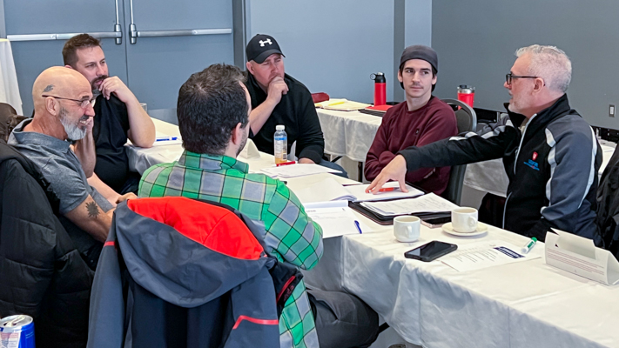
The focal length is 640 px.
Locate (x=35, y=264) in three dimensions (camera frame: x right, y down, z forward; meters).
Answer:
(-0.71, 0.23, 1.65)

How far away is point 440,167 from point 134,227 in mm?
1680

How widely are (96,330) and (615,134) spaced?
288 cm

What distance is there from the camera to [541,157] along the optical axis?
216 cm

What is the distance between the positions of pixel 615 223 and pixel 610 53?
370cm

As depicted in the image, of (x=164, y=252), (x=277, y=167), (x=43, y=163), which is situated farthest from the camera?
(x=277, y=167)

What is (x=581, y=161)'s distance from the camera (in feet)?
6.75

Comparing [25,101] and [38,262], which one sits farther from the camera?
[25,101]

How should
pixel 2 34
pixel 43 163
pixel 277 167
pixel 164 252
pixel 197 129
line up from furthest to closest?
pixel 2 34 > pixel 277 167 > pixel 43 163 > pixel 197 129 > pixel 164 252

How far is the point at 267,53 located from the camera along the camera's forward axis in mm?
3068

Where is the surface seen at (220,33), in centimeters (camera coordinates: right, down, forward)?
(-83, -132, 598)

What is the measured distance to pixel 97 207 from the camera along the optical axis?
206cm

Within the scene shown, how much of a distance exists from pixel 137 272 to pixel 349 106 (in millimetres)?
3480

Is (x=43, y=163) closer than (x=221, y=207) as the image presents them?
No

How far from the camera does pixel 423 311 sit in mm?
1556

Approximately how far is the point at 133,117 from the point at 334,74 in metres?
3.65

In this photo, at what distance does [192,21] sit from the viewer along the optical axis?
5816 mm

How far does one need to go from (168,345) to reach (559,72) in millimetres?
1629

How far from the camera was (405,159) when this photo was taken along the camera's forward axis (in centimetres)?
242

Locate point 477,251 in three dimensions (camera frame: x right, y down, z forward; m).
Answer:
(0.44, 0.20, 1.65)

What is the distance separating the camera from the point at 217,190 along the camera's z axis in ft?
4.88

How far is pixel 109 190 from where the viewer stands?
104 inches
